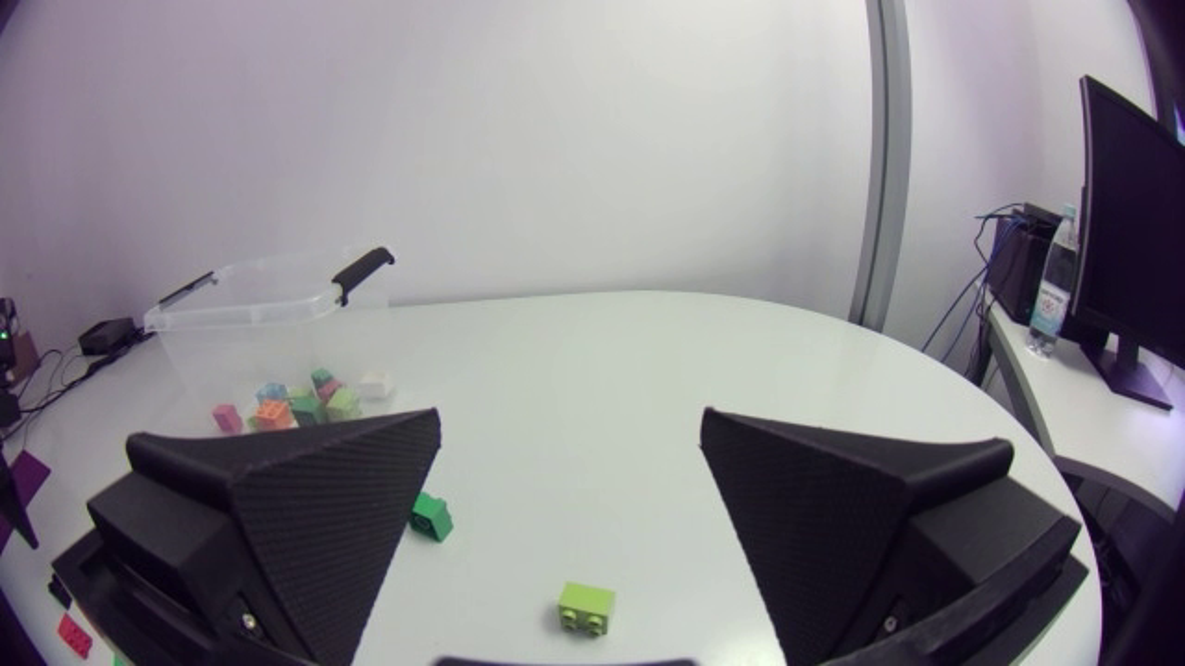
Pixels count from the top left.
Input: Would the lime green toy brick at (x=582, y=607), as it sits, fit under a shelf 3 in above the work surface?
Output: Yes.
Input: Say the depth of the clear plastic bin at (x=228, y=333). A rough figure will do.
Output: The distance between the lens and the clear plastic bin at (x=228, y=333) is 11 in.
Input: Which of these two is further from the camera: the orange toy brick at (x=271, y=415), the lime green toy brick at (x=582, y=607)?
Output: Comparing the orange toy brick at (x=271, y=415) with the lime green toy brick at (x=582, y=607), the object at greater depth is the orange toy brick.
